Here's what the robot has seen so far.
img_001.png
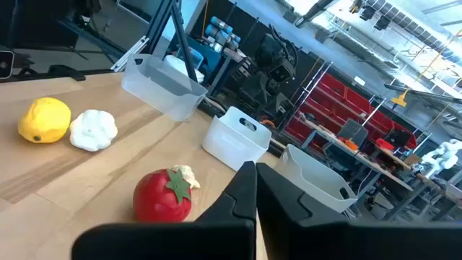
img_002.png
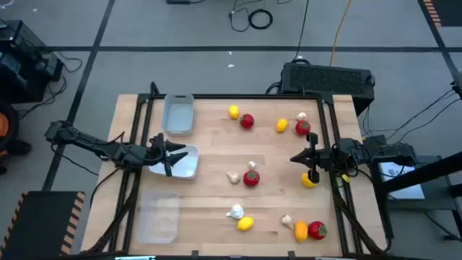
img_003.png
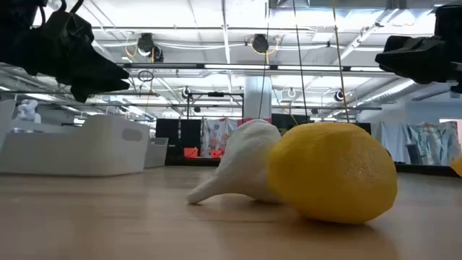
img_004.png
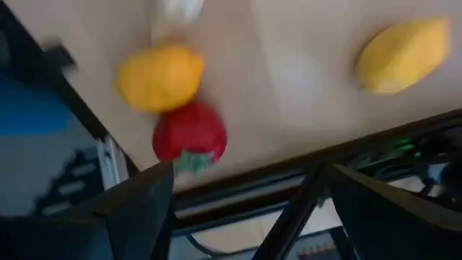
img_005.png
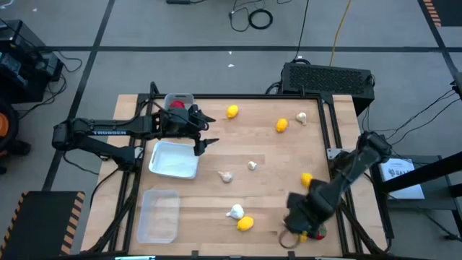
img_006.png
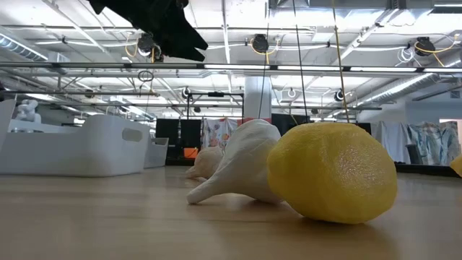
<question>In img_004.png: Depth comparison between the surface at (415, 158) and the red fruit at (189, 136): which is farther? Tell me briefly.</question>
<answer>The surface at (415, 158) is the farther one.</answer>
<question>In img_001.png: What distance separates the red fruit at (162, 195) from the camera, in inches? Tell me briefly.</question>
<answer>Depth: 10.1 inches.</answer>
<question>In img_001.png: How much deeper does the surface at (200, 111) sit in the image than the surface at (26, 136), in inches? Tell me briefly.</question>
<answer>The gap is 18.7 inches.</answer>
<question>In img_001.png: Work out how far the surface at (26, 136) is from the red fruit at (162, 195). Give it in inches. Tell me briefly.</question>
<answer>approx 7.0 inches</answer>
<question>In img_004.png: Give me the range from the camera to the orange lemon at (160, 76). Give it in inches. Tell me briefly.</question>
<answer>Around 7.0 inches.</answer>
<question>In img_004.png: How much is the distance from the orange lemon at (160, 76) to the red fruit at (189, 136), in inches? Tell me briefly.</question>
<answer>They're about 2.2 inches apart.</answer>
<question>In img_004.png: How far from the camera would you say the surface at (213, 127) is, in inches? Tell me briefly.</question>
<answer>Around 8.3 inches.</answer>
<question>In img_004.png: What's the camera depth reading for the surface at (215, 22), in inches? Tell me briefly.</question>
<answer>I'd say 7.9 inches.</answer>
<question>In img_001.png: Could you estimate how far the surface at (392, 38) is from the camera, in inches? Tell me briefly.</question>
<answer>About 154.8 inches from the camera.</answer>
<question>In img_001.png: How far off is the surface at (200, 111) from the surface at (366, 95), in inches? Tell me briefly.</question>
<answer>Straight line: 162.0 inches.</answer>
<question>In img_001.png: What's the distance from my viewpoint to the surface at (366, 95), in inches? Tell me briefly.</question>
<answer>Roughly 158.6 inches from the viewpoint.</answer>
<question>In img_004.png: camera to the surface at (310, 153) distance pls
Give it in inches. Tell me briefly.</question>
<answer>The surface at (310, 153) sits about 11.3 inches away.</answer>
